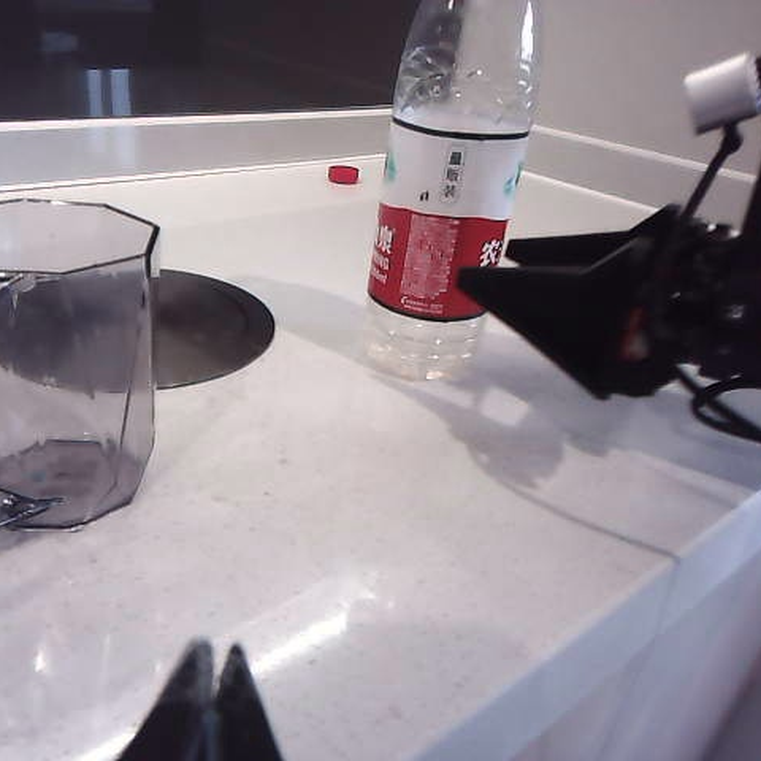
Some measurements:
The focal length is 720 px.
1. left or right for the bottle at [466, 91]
My answer: right.
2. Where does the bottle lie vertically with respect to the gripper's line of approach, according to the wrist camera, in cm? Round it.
Go 4 cm up.
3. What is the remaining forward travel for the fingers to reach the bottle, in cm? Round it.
Around 28 cm forward.
